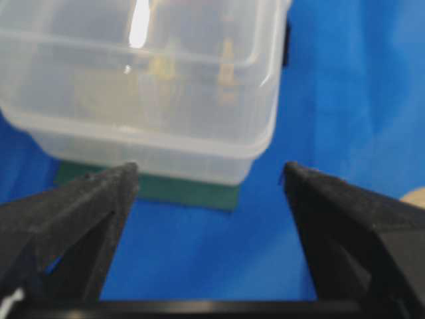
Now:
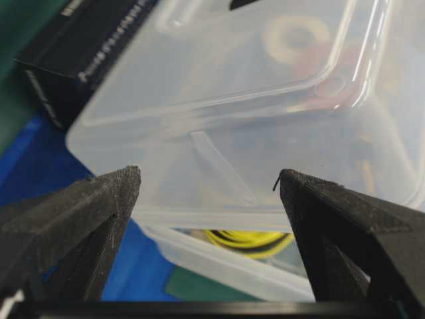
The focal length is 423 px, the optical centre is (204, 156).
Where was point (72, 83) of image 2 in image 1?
out of view
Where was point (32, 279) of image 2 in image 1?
on the gripper
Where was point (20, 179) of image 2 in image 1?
out of view
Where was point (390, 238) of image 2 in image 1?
on the gripper
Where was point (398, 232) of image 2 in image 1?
on the gripper
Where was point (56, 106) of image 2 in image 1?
out of view
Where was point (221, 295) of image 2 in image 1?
hidden
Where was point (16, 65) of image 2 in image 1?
out of view
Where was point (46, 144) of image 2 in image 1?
out of view
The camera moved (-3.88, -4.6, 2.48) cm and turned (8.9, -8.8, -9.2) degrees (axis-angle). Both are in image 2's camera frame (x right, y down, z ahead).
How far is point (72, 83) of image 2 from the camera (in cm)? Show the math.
Same point in image 1: out of view, so can't triangulate
Estimated depth ≈ 29.1 cm
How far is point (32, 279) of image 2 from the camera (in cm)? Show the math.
Same point in image 1: it moves with the camera, so can't triangulate
Estimated depth ≈ 8.9 cm
